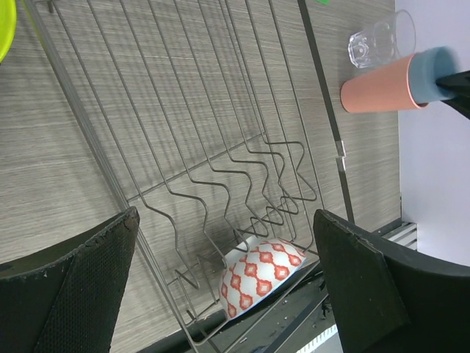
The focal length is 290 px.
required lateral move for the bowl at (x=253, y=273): right
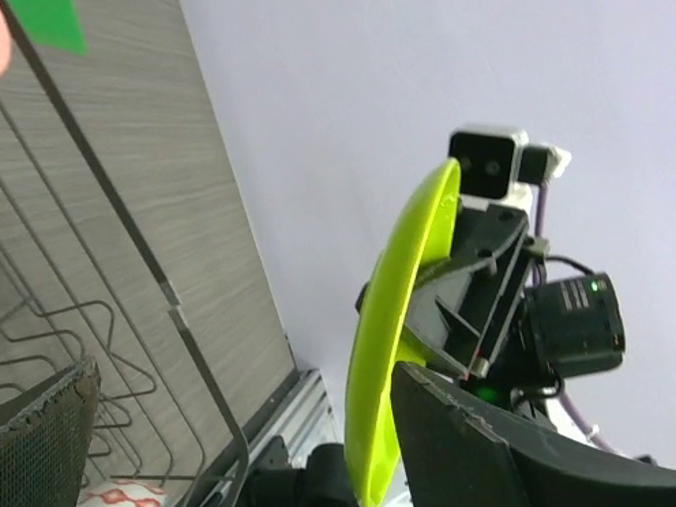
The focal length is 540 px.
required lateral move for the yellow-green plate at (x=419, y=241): right
